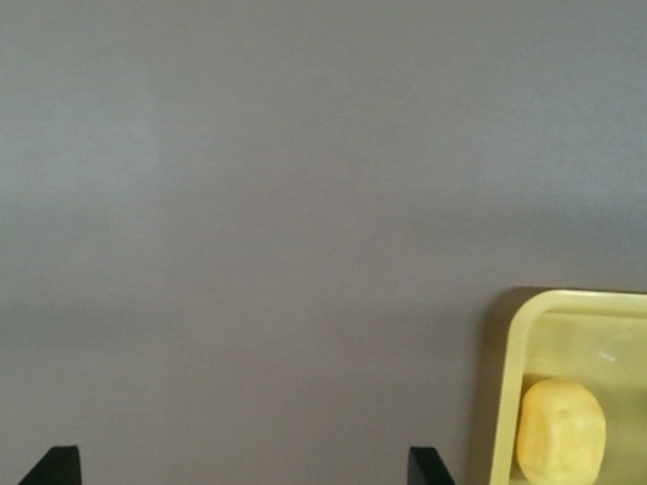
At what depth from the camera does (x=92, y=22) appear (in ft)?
1.453

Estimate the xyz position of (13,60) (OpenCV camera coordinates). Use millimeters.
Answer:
(-256, -151, 446)

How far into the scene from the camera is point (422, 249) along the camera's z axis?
0.457m

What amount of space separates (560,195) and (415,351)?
16.8cm

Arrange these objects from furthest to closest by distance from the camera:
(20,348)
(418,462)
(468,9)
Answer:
(20,348) > (468,9) > (418,462)

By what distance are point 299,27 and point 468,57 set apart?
13.2cm

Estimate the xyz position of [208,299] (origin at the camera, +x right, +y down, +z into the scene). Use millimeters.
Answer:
(-98, 49, 462)

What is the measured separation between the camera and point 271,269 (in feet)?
1.507

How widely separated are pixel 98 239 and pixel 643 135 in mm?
443

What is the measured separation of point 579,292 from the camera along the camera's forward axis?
43.9 centimetres

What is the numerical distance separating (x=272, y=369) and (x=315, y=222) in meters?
0.131

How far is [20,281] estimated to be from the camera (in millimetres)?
462

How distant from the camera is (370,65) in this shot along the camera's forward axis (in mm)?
444

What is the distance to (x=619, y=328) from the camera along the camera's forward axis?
1.521ft

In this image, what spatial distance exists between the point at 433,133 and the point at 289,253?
5.82 inches

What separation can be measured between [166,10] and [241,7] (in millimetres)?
60

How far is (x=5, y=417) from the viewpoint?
18.63 inches

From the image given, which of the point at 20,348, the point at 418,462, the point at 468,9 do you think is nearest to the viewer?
the point at 418,462

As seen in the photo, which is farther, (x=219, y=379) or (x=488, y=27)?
(x=219, y=379)

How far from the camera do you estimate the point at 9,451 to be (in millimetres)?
476

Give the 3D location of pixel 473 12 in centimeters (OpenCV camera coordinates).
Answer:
(11.3, -17.4, 43.9)

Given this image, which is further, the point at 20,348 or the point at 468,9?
the point at 20,348
